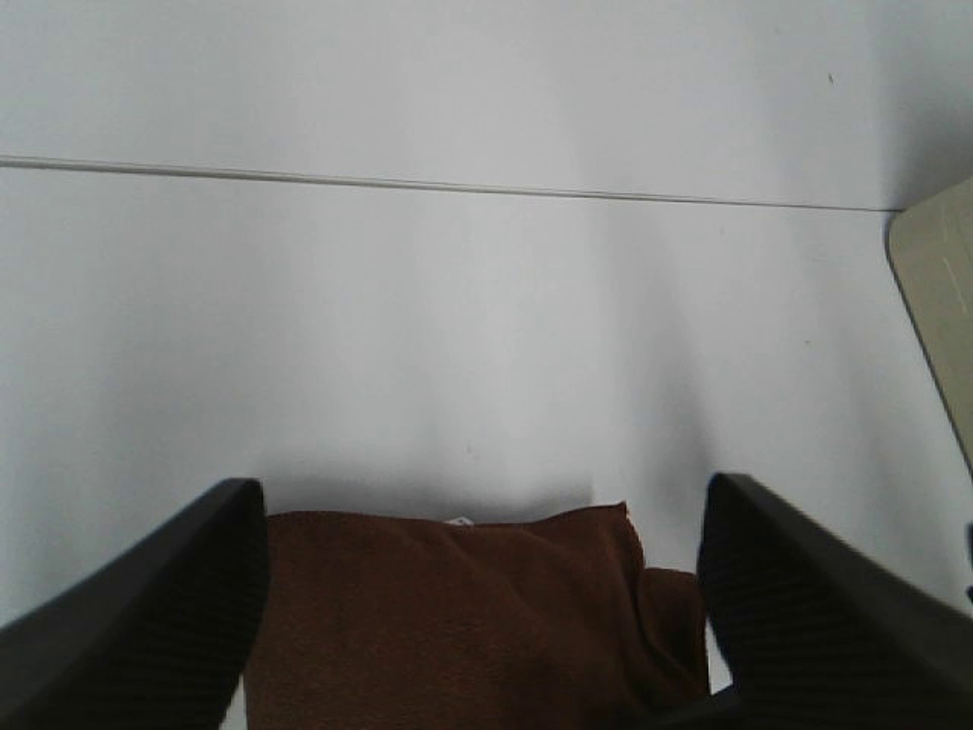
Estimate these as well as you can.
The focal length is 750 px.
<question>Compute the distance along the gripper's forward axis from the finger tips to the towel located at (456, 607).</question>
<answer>0.114 m.</answer>
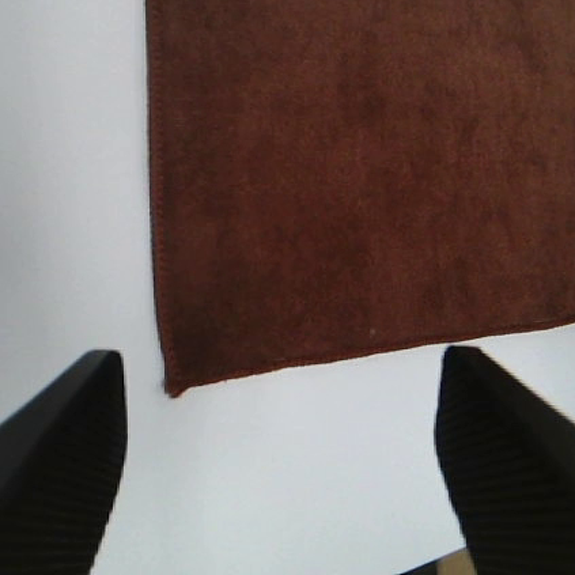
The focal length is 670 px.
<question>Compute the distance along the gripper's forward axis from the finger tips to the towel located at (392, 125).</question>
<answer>0.194 m.</answer>
